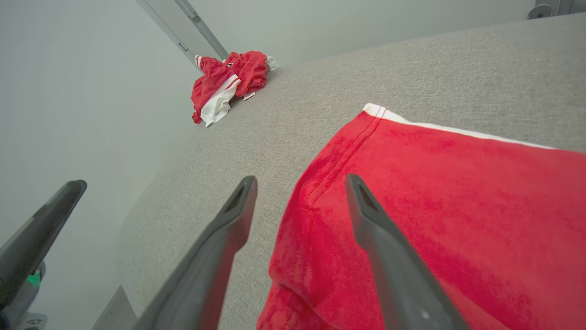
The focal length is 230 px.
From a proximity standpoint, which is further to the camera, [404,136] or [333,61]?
[333,61]

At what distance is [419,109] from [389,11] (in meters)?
0.464

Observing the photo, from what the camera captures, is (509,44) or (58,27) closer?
(509,44)

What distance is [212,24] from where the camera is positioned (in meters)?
0.869

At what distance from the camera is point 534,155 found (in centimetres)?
13.8

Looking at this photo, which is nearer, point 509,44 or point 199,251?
point 199,251

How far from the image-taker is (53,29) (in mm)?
593

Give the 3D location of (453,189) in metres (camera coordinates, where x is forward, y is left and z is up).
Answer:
(0.151, -0.109, -0.017)

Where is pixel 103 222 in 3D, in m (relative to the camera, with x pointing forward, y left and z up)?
(0.742, 0.639, -0.201)

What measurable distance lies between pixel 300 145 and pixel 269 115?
0.110 meters

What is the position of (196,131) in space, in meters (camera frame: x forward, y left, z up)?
(0.500, 0.215, 0.070)

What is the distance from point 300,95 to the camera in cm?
34.5

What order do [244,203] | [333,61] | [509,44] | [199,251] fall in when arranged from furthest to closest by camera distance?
[333,61]
[509,44]
[244,203]
[199,251]

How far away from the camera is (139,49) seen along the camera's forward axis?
2.504ft

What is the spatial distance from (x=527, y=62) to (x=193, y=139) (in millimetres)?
508

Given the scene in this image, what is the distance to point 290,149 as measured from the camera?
0.274 metres

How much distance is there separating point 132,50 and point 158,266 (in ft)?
2.557

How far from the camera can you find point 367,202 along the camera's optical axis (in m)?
0.090

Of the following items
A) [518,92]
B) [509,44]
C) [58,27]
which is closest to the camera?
[518,92]

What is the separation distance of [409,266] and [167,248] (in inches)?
12.90

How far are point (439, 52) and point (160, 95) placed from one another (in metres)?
0.885

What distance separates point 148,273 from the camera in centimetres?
30.6

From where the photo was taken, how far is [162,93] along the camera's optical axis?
837 mm
